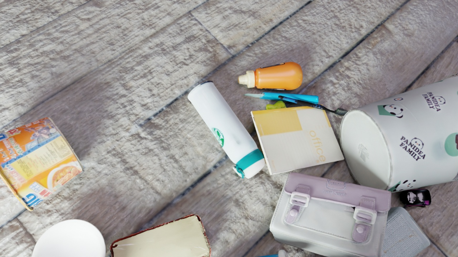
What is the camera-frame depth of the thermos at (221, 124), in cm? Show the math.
Opposite edges: (198, 84), (256, 174)
True size across the line of sight ≈ 23.0 cm
Size in the image = sqrt((256 - 198)^2 + (174 - 84)^2) = 107 px
Focal length ≈ 330 px
Distance from the camera = focal length * true size / size in the image = 330 * 23.0 / 107 = 70.9 cm
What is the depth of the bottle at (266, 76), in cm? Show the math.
Opposite edges: (238, 76), (302, 76)
True size across the line of sight ≈ 15.2 cm
Size in the image = 302 - 238 = 64 px
Distance from the camera = focal length * true size / size in the image = 330 * 15.2 / 64 = 78.4 cm
